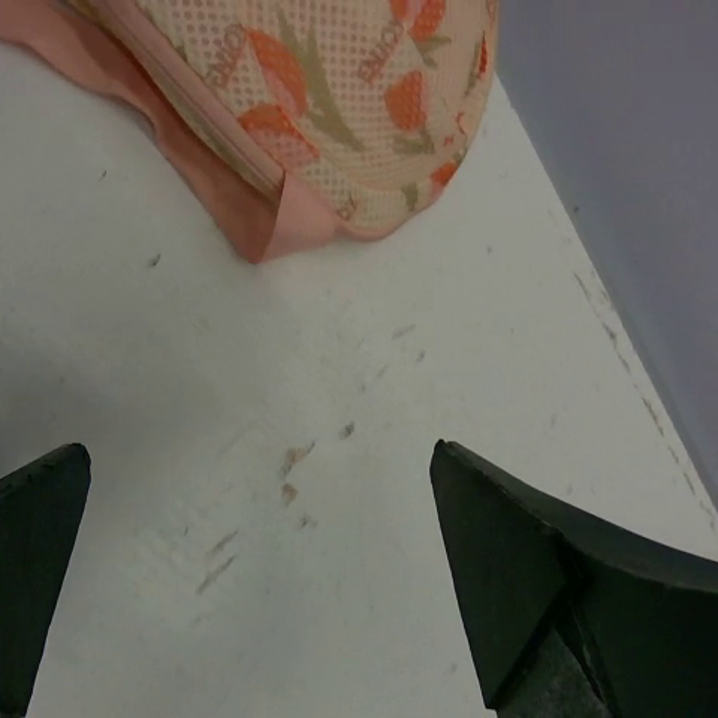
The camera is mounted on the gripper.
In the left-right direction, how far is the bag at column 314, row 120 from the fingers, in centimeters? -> Right 1.4cm.
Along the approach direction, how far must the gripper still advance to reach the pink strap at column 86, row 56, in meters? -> ~0.122m.
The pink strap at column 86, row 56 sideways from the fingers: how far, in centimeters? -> Left 6.1cm.
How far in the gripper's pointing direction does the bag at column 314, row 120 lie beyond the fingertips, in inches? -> ~4.4in.
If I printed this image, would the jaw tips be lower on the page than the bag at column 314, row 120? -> Yes.
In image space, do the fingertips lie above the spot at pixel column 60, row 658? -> Yes.
